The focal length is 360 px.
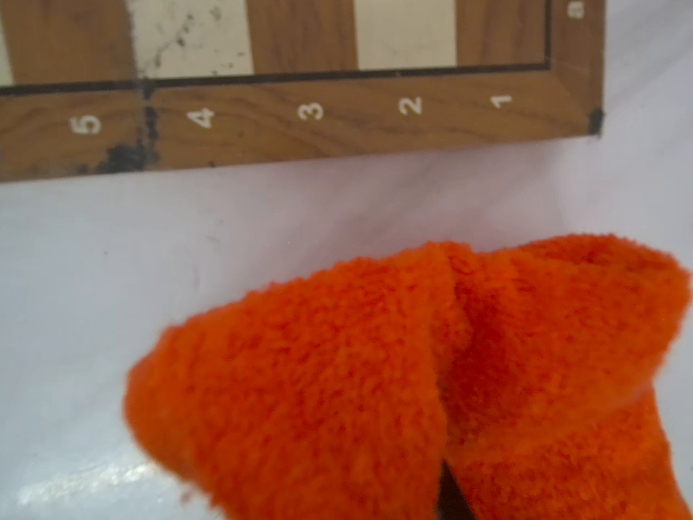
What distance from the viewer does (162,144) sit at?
0.276ft

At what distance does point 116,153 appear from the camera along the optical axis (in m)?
0.083

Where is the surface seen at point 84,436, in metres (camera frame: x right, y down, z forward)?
(-0.076, 0.048, 0.111)

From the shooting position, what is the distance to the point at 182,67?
0.082 meters

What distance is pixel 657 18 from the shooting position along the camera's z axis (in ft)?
0.366

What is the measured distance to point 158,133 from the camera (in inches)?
3.30

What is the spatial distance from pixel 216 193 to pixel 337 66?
4.6cm

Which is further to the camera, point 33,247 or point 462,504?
point 33,247

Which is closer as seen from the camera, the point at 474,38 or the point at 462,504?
the point at 462,504

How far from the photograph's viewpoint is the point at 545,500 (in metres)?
0.095

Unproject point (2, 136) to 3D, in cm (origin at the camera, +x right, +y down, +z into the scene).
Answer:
(-7.4, -2.5, 8.0)

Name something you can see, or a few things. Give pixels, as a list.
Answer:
- orange cloth (356, 381)

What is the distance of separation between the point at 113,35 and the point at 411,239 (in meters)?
0.088

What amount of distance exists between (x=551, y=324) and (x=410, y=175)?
0.055 m

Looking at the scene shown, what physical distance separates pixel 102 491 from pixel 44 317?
0.053 meters

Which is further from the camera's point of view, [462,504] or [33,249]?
[33,249]

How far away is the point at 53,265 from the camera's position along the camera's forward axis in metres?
0.099

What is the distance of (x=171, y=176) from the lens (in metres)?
0.099
